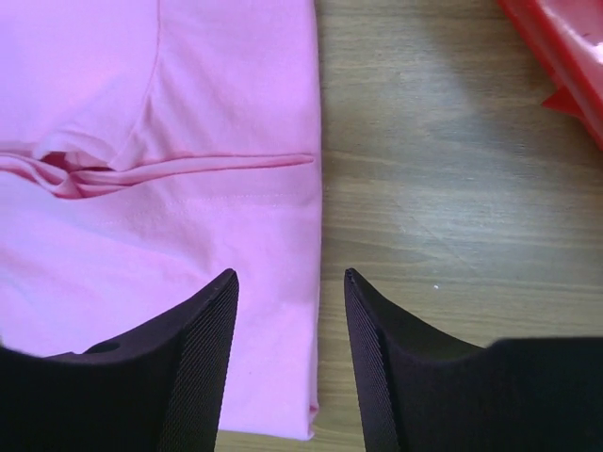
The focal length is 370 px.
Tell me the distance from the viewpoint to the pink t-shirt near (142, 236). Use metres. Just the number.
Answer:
0.204
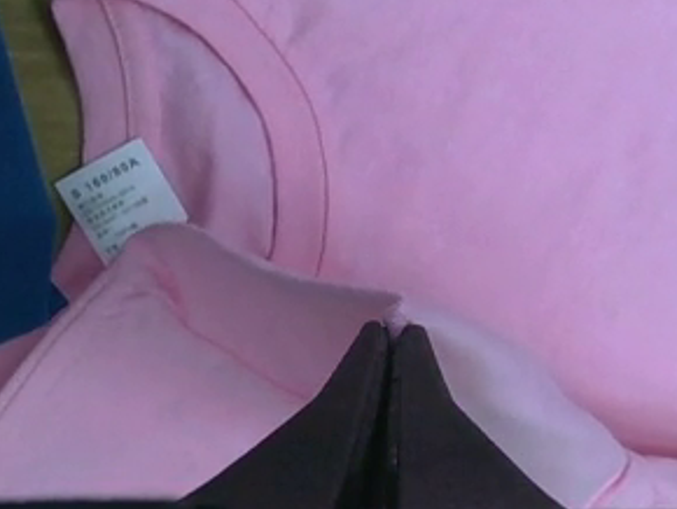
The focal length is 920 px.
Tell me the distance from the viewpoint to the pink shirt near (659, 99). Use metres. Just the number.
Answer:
0.362
